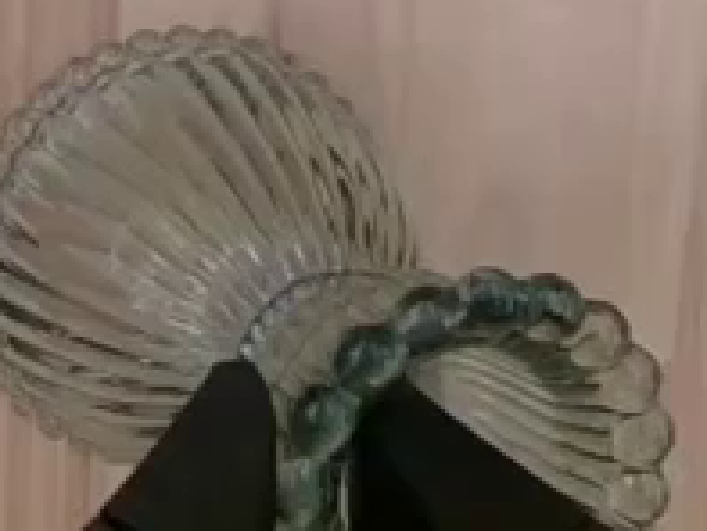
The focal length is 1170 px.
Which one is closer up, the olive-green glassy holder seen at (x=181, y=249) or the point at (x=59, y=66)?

The olive-green glassy holder seen at (x=181, y=249)

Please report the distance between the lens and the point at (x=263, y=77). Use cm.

Approx. 15.5 cm

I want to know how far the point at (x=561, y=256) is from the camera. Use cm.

Approx. 19.0 cm

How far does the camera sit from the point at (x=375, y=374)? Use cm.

Approx. 10.1 cm

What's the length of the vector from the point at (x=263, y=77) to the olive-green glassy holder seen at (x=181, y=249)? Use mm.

Approx. 27 mm

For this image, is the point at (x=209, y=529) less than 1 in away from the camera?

Nope

